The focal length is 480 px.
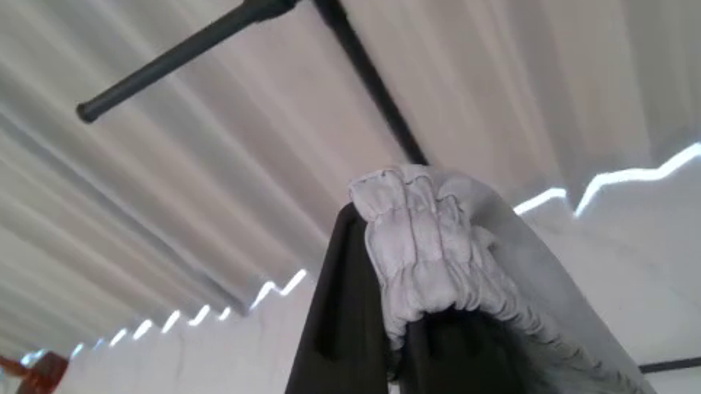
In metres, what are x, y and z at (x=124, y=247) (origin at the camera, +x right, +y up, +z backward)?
(-0.886, -0.201, -1.813)

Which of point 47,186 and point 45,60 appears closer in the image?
point 45,60

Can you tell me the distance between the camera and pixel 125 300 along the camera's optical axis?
2.085m

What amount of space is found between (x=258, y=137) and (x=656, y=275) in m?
1.174

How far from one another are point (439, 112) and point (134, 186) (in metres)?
1.039

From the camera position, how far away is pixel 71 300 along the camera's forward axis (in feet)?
6.874

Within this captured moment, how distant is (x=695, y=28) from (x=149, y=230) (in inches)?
68.10

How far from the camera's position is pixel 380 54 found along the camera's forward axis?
4.149 ft

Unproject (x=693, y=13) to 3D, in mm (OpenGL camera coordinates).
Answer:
(795, 425, -1130)

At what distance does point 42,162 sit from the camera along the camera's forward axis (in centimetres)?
150.3

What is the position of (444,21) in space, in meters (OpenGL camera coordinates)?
(0.231, 0.431, -1.188)

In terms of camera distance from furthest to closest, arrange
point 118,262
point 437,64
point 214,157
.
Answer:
point 118,262, point 214,157, point 437,64

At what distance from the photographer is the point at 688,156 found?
1.402 m

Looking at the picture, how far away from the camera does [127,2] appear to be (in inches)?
45.94

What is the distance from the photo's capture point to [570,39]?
120.4 cm

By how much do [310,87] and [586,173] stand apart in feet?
2.890

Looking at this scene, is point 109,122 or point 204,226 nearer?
point 109,122

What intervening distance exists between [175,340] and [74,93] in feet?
4.056

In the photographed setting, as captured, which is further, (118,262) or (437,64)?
(118,262)

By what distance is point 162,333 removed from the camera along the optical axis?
219.0cm

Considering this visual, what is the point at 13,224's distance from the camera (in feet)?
5.693

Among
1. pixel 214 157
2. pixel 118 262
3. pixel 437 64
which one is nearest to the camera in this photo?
pixel 437 64

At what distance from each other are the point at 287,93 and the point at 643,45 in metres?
0.914
